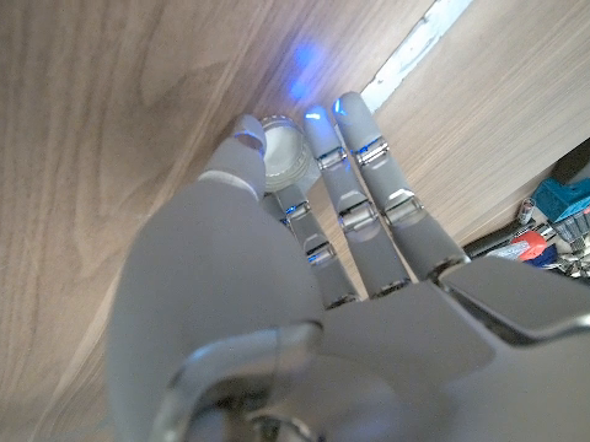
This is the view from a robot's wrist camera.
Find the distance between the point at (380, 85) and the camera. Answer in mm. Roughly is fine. 157
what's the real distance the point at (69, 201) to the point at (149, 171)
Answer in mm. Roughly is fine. 44
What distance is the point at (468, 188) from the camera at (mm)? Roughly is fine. 277
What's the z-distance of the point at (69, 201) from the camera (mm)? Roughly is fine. 143
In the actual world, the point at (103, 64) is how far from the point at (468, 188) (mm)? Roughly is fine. 302
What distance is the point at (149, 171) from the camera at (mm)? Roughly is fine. 146
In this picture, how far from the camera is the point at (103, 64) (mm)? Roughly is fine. 109
